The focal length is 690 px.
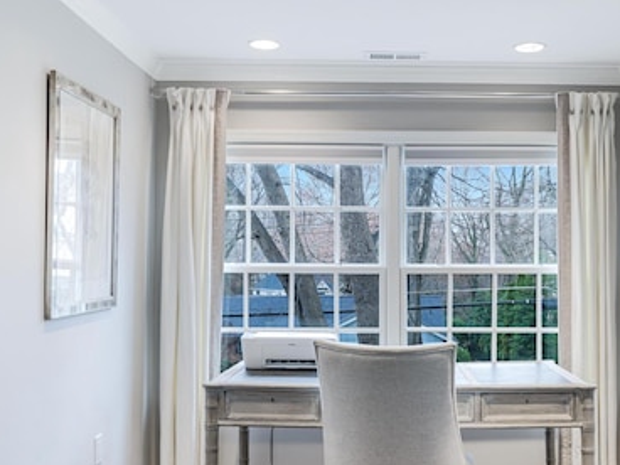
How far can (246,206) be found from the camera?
151 inches

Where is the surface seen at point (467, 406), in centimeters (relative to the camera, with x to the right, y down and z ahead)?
(66, 73, 279)

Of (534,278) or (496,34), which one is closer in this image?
(496,34)

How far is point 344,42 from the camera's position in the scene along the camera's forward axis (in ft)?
10.9

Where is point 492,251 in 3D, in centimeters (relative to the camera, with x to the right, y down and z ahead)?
(101, 11, 372)

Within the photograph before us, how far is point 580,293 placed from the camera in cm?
340

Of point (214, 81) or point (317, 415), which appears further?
point (214, 81)

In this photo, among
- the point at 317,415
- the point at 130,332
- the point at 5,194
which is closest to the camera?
the point at 5,194

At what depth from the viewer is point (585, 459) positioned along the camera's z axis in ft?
8.72

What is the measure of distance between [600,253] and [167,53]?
2.44 metres

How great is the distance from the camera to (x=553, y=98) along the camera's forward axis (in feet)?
11.7

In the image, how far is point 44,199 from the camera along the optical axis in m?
2.56

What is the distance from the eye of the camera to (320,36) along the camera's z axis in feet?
10.6

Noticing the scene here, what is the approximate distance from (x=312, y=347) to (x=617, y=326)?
1.66 meters

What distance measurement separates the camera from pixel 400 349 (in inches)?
95.4

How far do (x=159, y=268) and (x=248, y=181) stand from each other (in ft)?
2.18

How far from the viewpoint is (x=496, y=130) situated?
3.64 m

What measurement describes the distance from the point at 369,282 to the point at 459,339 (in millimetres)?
588

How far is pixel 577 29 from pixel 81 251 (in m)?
2.32

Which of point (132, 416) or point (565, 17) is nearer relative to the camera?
point (565, 17)

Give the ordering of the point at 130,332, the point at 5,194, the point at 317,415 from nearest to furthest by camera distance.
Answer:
the point at 5,194 → the point at 317,415 → the point at 130,332

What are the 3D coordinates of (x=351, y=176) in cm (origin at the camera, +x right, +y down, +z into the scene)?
(23, -31, 380)

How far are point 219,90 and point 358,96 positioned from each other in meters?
0.72
